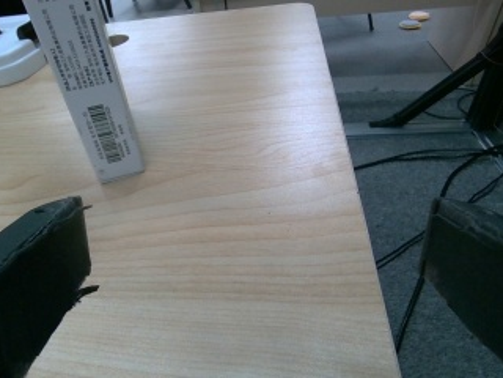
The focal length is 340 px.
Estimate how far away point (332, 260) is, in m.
0.15
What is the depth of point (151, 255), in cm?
16.2
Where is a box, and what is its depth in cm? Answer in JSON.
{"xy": [68, 19], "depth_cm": 15.2}
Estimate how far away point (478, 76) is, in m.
1.28
